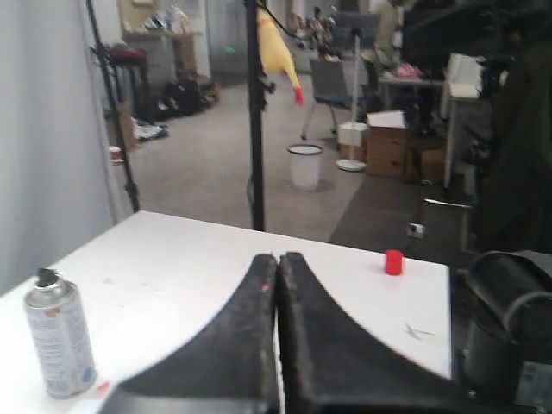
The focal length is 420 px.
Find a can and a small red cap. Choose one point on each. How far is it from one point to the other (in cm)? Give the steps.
Can: at (59, 337), depth ≈ 49.0 cm
Small red cap: at (394, 261), depth ≈ 77.4 cm
Gap in the image plane ≈ 46.5 cm
Depth gap = 77.4 - 49.0 = 28.4 cm
Distance = sqrt(gap in the image plane^2 + depth gap^2) = sqrt(46.5^2 + 28.4^2) = 54.5 cm
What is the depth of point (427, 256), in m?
2.315
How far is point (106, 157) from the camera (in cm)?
130.3
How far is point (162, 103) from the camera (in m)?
4.534
